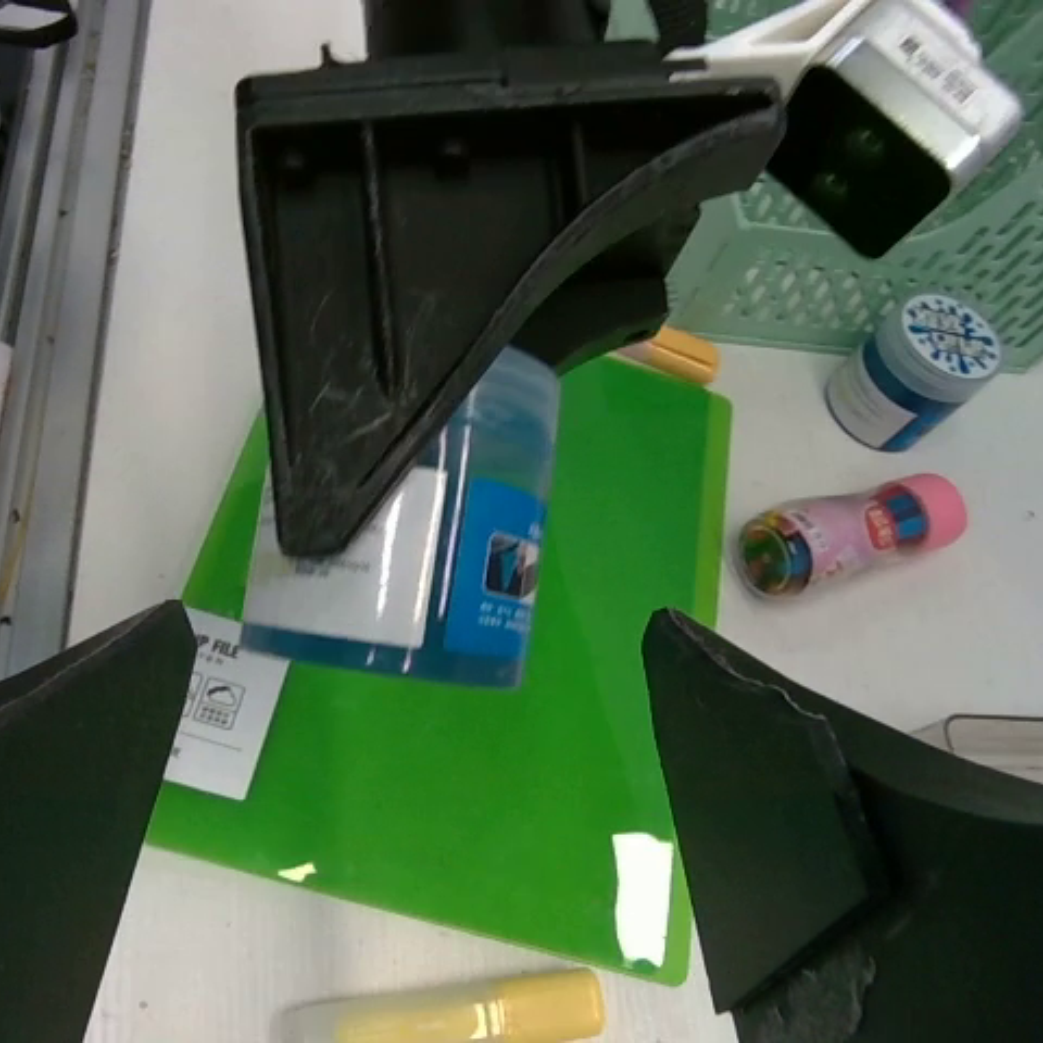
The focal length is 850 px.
Query: If the frame were rotated by two half-turns, where would the folder sit relative to the pink tube, left or right?
Result: Left
Query: If something is placed just right of the jar in the picture, is it on the side of the jar that faces the pink tube?
Result: Yes
Query: Suppose you skip the jar except when it is farther from the camera than the pink tube. Do you skip the jar?
Result: Yes
Query: Making a collage where they overlap and the real depth order is kept, which of the jar or the pink tube goes in front?
Result: The jar
